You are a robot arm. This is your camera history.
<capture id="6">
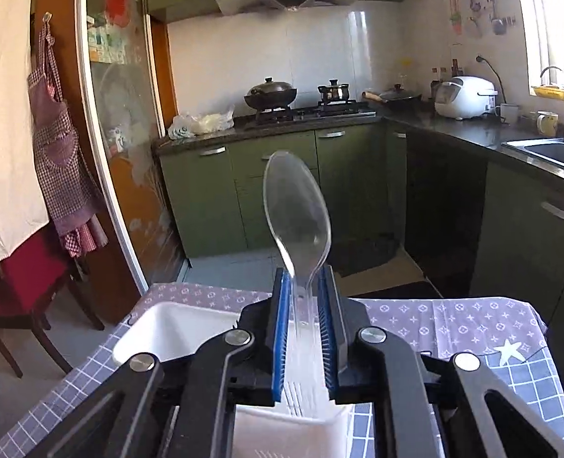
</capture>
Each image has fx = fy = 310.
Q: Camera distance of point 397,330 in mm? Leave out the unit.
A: 347
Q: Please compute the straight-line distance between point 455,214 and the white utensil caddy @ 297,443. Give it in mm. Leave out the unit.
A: 1122
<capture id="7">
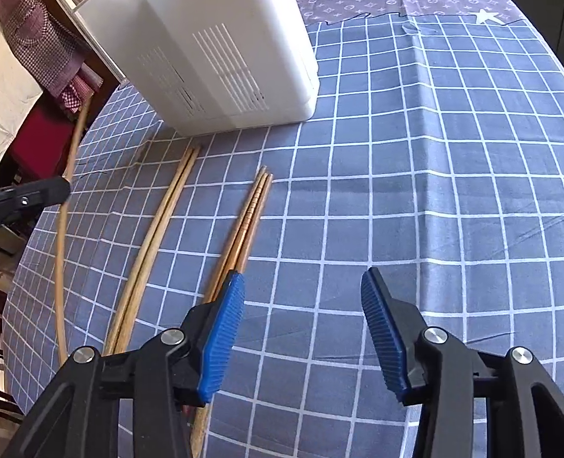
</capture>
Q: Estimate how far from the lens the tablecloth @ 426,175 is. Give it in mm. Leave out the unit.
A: 166
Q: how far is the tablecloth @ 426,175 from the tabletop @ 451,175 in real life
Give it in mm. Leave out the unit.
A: 16
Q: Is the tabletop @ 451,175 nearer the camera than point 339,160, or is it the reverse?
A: tabletop @ 451,175
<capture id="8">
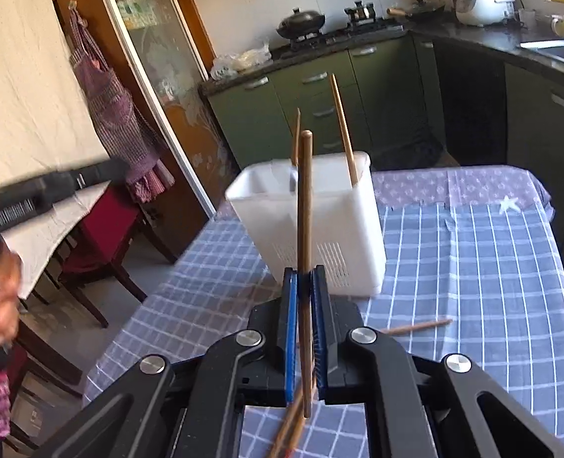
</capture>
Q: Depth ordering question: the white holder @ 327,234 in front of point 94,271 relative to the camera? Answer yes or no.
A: Yes.
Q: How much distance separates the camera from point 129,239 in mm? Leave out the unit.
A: 1462
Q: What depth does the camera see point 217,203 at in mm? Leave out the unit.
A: 1616
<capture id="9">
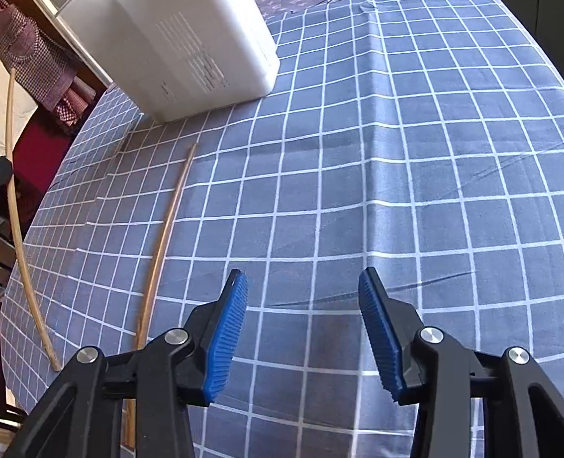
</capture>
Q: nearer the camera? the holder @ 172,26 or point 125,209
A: holder @ 172,26
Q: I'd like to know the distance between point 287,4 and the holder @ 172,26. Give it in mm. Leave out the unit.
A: 223
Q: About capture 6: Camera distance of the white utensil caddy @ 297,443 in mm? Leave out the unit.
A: 132
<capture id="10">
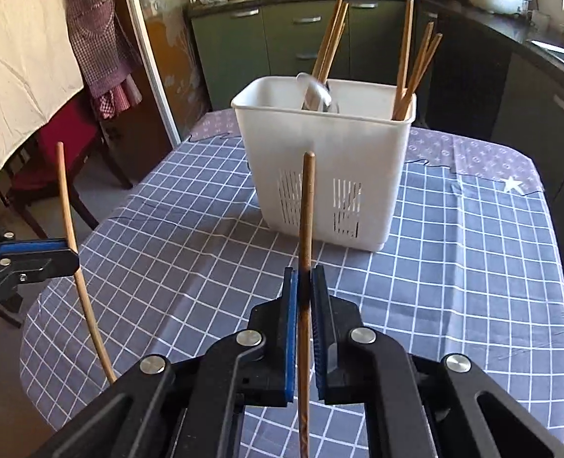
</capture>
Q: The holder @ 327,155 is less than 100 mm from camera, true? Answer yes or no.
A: No.
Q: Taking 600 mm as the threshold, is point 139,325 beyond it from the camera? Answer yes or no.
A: No.
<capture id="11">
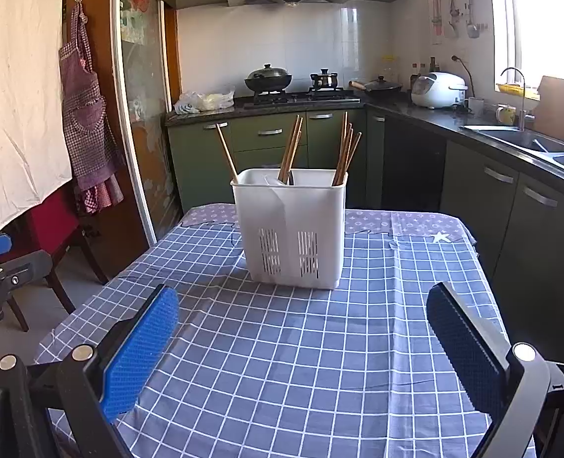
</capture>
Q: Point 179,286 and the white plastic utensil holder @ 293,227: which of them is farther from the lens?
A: point 179,286
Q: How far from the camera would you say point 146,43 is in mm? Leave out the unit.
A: 1396
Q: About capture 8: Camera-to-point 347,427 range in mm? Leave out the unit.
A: 240
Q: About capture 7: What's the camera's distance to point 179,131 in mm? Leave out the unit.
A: 259
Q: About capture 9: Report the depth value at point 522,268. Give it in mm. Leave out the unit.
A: 109
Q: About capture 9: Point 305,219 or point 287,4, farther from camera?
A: point 287,4
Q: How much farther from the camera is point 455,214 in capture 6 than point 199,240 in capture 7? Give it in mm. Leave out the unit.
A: 824
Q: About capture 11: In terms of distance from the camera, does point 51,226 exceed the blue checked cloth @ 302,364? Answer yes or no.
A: Yes.
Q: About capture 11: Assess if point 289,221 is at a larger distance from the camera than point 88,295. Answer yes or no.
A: No.
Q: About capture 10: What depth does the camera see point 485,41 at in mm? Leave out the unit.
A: 773
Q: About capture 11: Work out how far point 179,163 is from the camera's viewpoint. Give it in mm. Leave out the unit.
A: 1880
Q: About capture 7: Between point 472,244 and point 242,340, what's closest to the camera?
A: point 472,244
